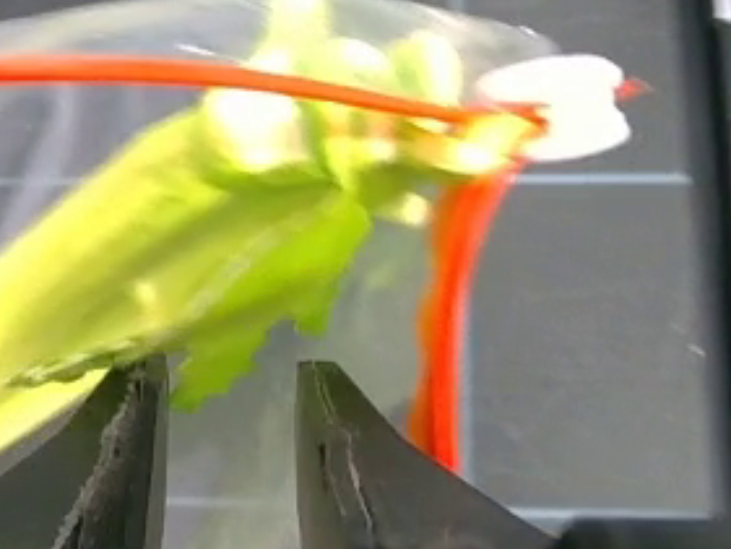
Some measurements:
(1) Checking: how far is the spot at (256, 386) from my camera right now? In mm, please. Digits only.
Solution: 319
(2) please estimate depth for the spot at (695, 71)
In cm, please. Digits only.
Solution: 33.9
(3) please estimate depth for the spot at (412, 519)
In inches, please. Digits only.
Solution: 3.4
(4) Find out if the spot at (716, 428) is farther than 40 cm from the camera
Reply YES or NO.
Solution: NO
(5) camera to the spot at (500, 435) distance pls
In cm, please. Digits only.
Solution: 31.8
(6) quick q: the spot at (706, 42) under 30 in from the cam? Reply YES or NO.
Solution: YES
